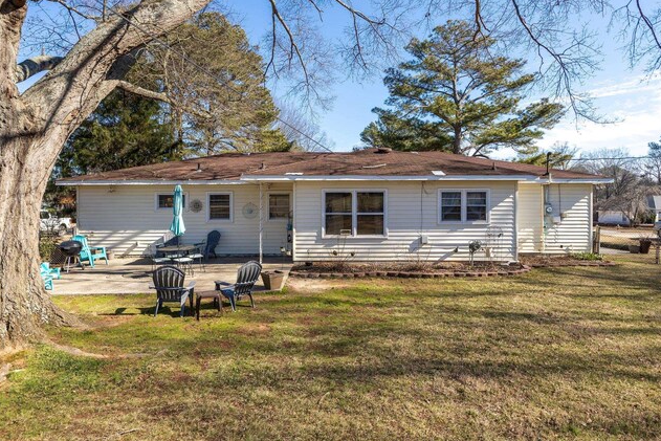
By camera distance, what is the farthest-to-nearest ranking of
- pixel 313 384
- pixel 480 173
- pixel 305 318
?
pixel 480 173
pixel 305 318
pixel 313 384

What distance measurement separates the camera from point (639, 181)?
47665mm

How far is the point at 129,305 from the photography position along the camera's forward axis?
22.6ft

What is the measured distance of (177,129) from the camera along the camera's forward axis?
69.2 feet

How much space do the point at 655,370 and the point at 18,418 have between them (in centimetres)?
643

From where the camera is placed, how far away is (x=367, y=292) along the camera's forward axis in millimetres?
7947

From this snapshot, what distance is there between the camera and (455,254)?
11.1m

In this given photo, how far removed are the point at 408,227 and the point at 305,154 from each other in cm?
690

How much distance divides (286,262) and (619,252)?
13.5m

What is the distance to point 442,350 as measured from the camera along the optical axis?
15.4ft

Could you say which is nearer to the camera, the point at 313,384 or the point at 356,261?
the point at 313,384

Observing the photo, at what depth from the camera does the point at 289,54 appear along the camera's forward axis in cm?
1006

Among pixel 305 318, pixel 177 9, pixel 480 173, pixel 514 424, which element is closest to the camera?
pixel 514 424

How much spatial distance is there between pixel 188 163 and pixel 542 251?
14.0m

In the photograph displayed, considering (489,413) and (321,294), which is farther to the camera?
(321,294)

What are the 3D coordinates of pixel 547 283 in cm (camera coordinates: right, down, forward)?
(534, 155, 887)

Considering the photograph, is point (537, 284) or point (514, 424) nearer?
point (514, 424)

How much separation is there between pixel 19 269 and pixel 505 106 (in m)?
24.0

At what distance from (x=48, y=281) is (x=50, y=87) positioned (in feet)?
18.0

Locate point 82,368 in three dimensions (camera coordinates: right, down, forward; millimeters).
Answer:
(-2768, 1648, 4016)

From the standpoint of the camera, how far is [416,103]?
23.5 metres

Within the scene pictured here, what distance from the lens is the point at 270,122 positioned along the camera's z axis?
23852mm

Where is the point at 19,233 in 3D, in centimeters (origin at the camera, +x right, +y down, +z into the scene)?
(-368, 15, 425)
